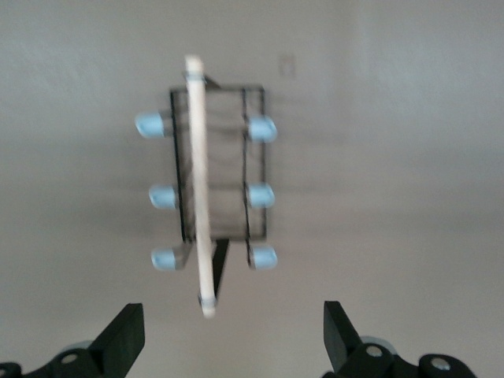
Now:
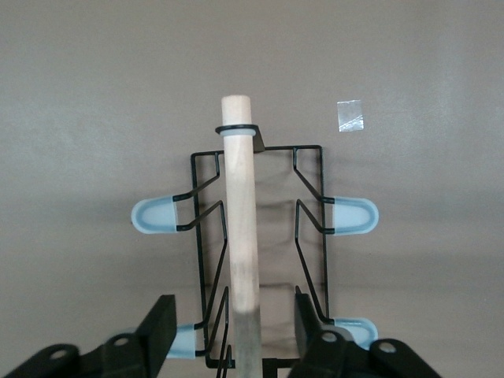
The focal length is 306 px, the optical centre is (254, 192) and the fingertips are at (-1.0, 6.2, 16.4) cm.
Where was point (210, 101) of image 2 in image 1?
[183, 48]
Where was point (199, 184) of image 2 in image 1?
[176, 112]
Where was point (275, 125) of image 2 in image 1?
[231, 69]
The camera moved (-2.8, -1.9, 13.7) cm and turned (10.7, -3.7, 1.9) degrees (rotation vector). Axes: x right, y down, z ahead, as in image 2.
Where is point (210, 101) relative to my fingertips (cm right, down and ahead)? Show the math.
In image 1: (183, 48)
Lens distortion: small, but there's too little parallax to triangulate reliably
Estimated depth ≈ 30.9 cm
Right of the camera = (x − centre x) × depth ÷ focal length = (210 − 254) × 30.9 ÷ 306 = -4.4 cm
Down from the camera = (y − centre y) × depth ÷ focal length = (101 − 192) × 30.9 ÷ 306 = -9.2 cm
Offset = (right, down, depth) − fingertips = (-4.4, -9.2, 30.9) − (-1.0, 6.2, 16.4) = (-3.4, -15.4, 14.5) cm
Would closing now pinch that exact spot? no
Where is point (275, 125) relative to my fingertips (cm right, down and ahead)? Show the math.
In image 1: (231, 69)
Lens distortion: small
Corrected for the turn = (231, 69) rotated by (-10.7, 3.7, -1.9) degrees = (249, 132)
Parallax in x = 249 − 275 = -26 px
Pixels from centre = 249 − 254 = -5 px
Depth = (focal length × move right − pixels from centre × move ahead) ÷ parallax = (306 × (-2.8) − (-5) × 13.7) ÷ (-26) = (-856.8 − (-68.5)) ÷ (-26) = -788.3 ÷ (-26) = 30.3 cm
Right of the camera = (x − centre x) × depth ÷ focal length = (275 − 254) × 30.3 ÷ 306 = 2.1 cm
Down from the camera = (y − centre y) × depth ÷ focal length = (125 − 192) × 30.3 ÷ 306 = -6.6 cm
Offset = (right, down, depth) − fingertips = (2.1, -6.6, 30.3) − (-1.0, 6.2, 16.4) = (3.1, -12.8, 13.9) cm
Would closing now pinch that exact spot? no
